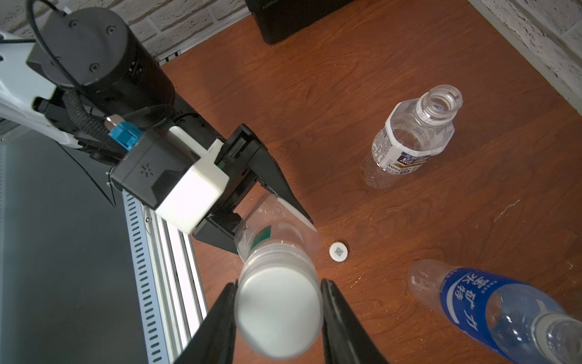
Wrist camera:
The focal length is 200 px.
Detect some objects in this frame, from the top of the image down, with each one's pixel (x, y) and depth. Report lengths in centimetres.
- clear open plastic bottle: [416, 130], 19.8 cm
- small white bottle cap: [338, 251], 34.5 cm

